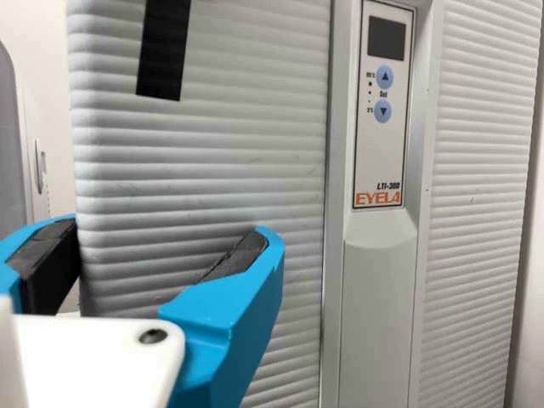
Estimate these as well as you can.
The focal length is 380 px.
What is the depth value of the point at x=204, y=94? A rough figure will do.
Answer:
The depth is 13 centimeters.
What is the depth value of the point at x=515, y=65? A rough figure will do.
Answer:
The depth is 20 centimeters.
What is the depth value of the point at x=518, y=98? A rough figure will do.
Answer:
The depth is 21 centimeters.
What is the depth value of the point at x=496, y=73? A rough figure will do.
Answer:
The depth is 20 centimeters.
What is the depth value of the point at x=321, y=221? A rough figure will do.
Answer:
The depth is 16 centimeters.
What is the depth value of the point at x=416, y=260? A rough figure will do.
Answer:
The depth is 19 centimeters.
